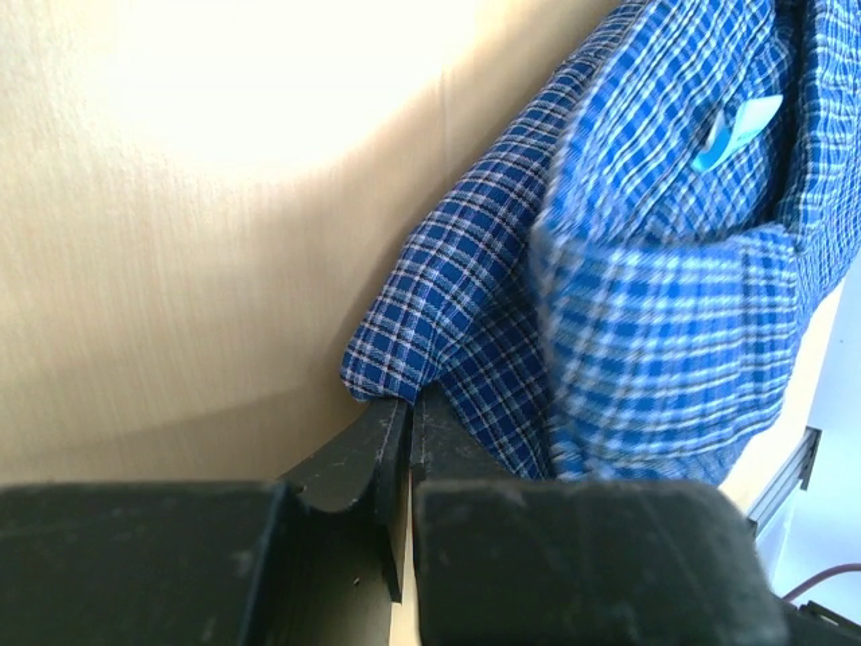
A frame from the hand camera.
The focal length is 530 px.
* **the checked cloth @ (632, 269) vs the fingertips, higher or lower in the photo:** Higher.
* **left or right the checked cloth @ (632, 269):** Right.
